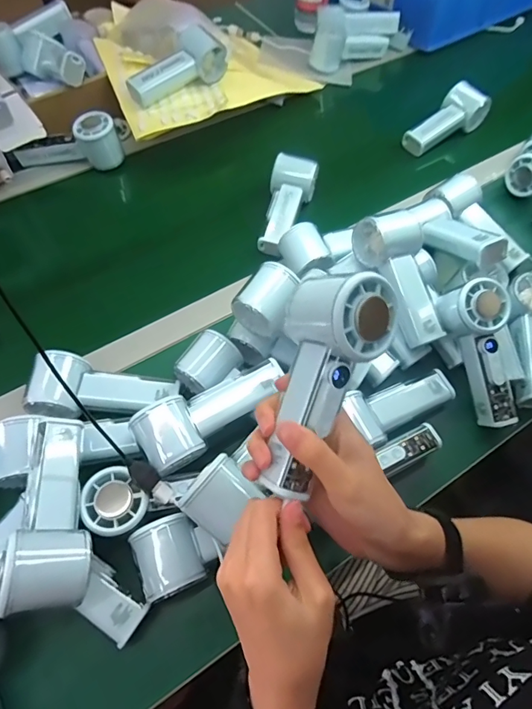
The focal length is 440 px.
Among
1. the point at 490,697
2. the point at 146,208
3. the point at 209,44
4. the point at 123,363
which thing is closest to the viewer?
the point at 490,697

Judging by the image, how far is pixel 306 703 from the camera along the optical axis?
0.829 feet

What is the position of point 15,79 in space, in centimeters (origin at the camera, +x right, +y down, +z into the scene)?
(-40.0, -44.0, 70.1)

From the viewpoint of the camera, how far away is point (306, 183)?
610mm

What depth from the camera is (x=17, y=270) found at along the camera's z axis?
0.764 meters

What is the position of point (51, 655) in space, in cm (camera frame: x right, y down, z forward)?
(-19.2, 27.0, 39.2)

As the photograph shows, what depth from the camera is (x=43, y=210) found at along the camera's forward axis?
29.34 inches

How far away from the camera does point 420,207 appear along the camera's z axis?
600 millimetres

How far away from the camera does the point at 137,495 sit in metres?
0.385

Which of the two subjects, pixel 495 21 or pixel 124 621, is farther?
pixel 495 21

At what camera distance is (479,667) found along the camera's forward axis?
1.003 ft

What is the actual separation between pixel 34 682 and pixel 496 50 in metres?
1.374

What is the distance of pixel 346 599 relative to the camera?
0.527m

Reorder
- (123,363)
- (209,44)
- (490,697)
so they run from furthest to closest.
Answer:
(209,44)
(123,363)
(490,697)

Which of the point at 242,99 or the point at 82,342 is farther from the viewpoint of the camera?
the point at 82,342

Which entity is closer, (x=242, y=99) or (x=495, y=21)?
(x=242, y=99)

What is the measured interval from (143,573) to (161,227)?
0.697 meters

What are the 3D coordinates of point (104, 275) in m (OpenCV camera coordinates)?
(-0.327, -0.161, 0.886)

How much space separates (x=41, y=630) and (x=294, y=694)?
0.892ft

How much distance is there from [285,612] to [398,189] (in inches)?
41.90

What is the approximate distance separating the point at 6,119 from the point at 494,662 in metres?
0.820

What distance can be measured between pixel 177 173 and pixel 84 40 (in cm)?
24.8

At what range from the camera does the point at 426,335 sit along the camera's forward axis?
0.472 m
